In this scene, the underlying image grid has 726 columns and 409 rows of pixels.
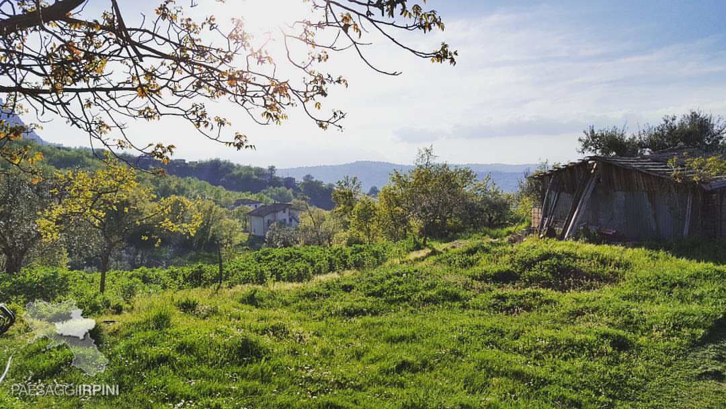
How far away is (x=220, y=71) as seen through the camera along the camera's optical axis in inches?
192

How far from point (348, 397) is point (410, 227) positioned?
31428mm

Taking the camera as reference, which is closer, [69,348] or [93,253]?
[69,348]

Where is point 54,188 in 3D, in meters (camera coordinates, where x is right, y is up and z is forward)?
(-9.27, 0.47, 12.61)

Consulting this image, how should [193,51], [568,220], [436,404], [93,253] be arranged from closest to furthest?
[193,51] → [436,404] → [568,220] → [93,253]

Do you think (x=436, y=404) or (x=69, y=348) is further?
(x=69, y=348)

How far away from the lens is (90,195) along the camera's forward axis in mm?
11258

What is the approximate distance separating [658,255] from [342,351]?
12950mm

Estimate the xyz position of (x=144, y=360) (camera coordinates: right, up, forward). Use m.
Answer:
(-3.59, -2.56, 6.92)

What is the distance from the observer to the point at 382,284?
1370cm

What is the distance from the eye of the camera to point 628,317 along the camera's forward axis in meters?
9.73

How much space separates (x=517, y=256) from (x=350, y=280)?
6203mm

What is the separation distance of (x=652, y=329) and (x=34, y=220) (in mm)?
31672

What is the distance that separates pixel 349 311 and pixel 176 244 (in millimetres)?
68453

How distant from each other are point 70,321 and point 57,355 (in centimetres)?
207

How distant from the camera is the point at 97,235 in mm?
39188

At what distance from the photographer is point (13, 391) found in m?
5.84

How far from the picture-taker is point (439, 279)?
1401 centimetres

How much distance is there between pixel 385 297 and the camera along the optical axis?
12633 mm

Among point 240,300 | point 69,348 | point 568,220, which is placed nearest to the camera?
point 69,348

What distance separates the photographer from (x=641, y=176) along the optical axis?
18.8 meters

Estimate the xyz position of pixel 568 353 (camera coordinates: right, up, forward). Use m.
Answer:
(3.97, -2.88, 8.12)
